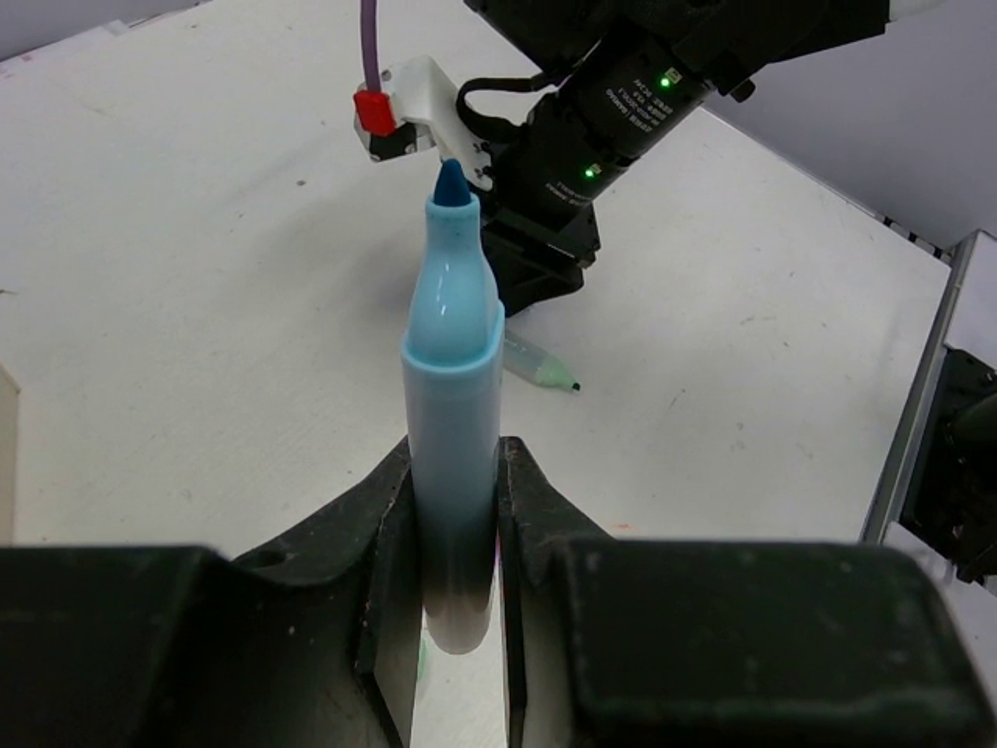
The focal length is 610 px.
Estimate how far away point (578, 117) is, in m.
0.298
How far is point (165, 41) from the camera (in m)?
0.515
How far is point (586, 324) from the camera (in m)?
0.460
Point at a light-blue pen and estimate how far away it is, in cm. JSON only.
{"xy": [452, 346], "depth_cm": 8.4}
